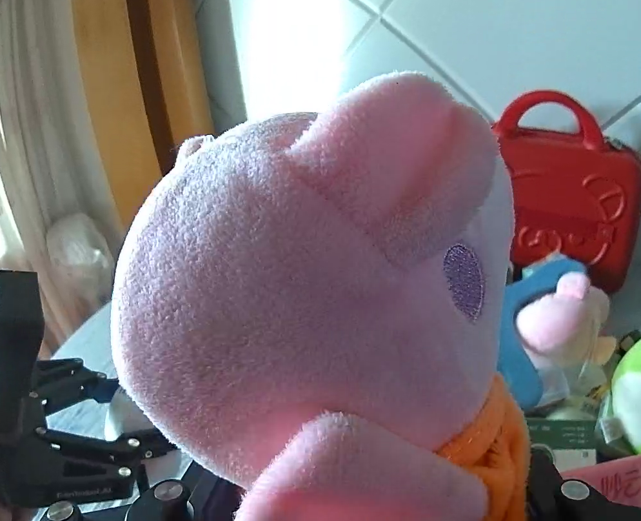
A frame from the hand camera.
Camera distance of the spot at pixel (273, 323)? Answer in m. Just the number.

0.062

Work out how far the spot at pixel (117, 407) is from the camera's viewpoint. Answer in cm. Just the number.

20.9

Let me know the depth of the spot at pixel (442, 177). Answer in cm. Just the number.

6.4

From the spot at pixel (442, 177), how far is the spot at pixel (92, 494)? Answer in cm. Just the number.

20.9

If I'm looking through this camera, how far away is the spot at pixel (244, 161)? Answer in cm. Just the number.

6.7

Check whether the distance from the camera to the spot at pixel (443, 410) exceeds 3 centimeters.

Yes.

